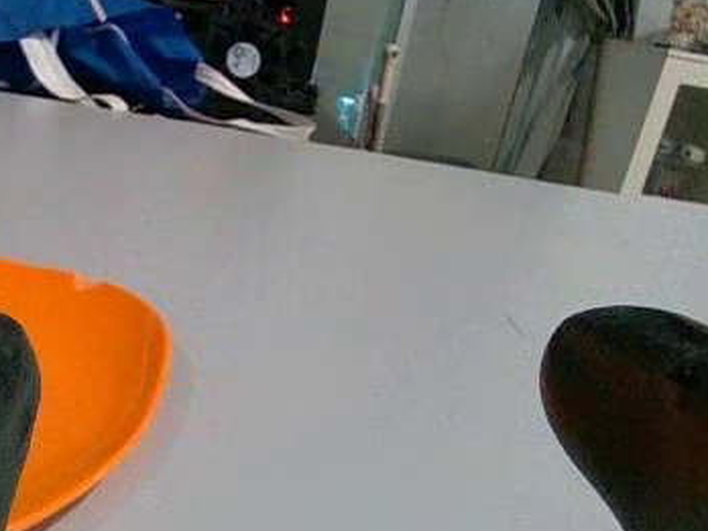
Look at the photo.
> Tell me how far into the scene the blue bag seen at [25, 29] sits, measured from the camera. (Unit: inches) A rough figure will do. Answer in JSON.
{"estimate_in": 34}
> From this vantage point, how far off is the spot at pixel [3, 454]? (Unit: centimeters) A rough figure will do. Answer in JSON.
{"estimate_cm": 9}
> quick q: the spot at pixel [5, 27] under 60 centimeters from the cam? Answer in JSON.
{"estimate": false}
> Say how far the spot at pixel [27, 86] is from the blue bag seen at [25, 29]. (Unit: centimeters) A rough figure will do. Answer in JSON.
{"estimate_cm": 6}
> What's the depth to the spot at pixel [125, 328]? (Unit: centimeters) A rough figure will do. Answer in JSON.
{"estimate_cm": 33}
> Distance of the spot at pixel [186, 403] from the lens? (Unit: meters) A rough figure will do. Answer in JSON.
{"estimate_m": 0.31}
